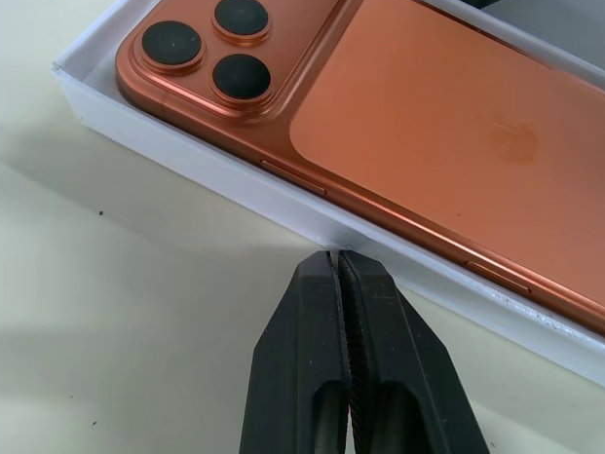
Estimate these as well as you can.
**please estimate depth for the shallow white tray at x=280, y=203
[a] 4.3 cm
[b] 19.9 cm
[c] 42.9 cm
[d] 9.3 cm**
[d] 9.3 cm

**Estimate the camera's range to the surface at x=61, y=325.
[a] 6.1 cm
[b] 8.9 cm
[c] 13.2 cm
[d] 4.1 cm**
[b] 8.9 cm

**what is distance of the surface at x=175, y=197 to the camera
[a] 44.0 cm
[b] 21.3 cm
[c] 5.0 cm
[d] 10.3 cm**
[d] 10.3 cm

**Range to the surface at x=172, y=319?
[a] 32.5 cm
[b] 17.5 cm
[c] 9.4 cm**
[c] 9.4 cm

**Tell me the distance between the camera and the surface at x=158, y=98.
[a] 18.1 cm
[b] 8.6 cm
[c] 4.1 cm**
[b] 8.6 cm

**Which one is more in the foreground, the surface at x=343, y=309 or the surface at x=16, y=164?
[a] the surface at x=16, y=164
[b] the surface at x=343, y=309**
[b] the surface at x=343, y=309

